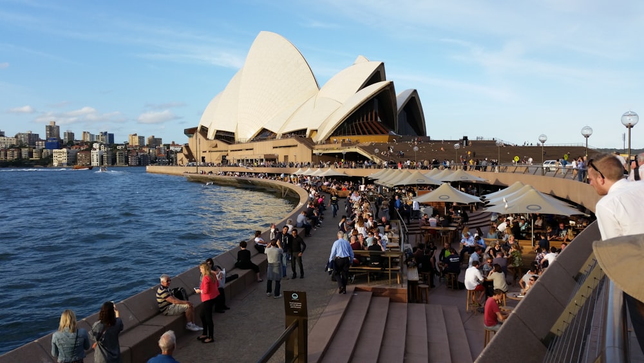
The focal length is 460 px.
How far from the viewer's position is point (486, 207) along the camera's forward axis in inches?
509

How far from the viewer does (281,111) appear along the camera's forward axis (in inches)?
2539

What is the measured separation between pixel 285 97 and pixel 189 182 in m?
19.7

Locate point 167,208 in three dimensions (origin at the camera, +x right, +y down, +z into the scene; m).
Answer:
(-11.36, 1.99, 33.62)

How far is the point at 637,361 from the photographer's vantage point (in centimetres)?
226

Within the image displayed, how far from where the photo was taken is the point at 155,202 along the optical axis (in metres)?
38.5

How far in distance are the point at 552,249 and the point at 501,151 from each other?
110 feet

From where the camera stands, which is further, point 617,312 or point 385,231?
point 385,231

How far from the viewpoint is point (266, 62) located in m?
65.2

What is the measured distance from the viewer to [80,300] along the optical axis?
11711 mm

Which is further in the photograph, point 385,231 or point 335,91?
point 335,91

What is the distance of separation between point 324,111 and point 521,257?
48.0 m

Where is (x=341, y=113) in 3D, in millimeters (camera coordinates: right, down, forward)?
(2244, -7797, 52156)

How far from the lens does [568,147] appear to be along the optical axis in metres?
38.8

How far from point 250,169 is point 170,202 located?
20.0 metres

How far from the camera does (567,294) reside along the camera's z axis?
2.80 metres

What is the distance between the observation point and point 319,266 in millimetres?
9867

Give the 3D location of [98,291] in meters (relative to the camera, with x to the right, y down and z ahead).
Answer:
(-6.12, 3.00, 12.49)

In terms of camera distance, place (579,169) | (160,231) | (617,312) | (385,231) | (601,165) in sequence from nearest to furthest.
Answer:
(617,312), (601,165), (385,231), (579,169), (160,231)

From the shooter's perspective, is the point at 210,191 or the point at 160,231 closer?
the point at 160,231

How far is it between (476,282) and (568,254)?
14.6 ft

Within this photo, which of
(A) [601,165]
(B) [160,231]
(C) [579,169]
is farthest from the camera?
(B) [160,231]

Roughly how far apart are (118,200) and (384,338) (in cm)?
4008
